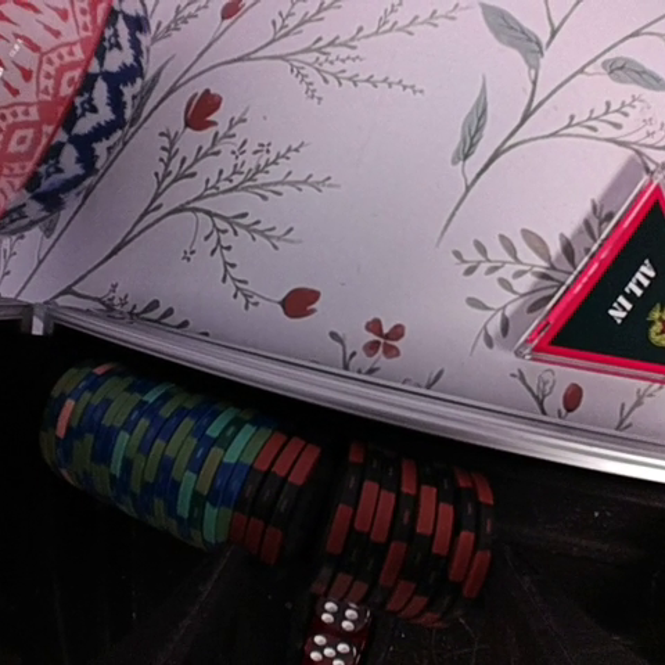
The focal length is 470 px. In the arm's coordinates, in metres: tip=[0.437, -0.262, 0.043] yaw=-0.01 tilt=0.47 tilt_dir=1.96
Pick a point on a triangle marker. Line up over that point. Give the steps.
Triangle marker: at (635, 315)
Where the gripper would land: (368, 564)
Offset right in the image ~ 0.066 m
Offset up in the image ~ 0.054 m
Image right, in the arm's axes = (cos(yaw), sin(yaw)) = (cos(-0.01), sin(-0.01)) = (1.000, -0.010)
Image up, in the arm's axes = (-sin(yaw), cos(yaw)) = (0.010, 1.000)
Move = offset right * image right + offset up * image up = 0.066 * (1.000, -0.010) + 0.054 * (0.010, 1.000) = (0.067, 0.053) m
Goal = tip + move = (0.437, -0.262) + (0.067, 0.053) = (0.504, -0.209) m
Length of the move = sqrt(0.067**2 + 0.053**2) = 0.085 m
Lined up to begin with (within 0.02 m)? 0.085 >= 0.02, so no
